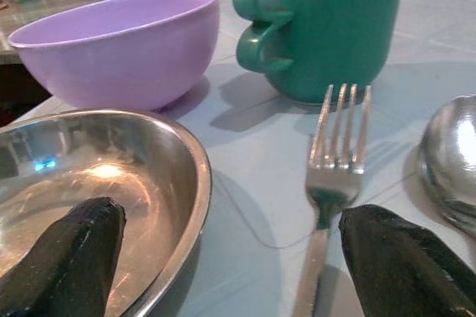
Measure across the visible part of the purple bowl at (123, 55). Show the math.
True size: about 11.6 cm
Opposite edges: (19, 55), (212, 55)
Size in the image = 212 - 19 = 193 px
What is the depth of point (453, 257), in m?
0.07
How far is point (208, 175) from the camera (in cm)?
12.6
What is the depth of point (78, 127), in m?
0.18
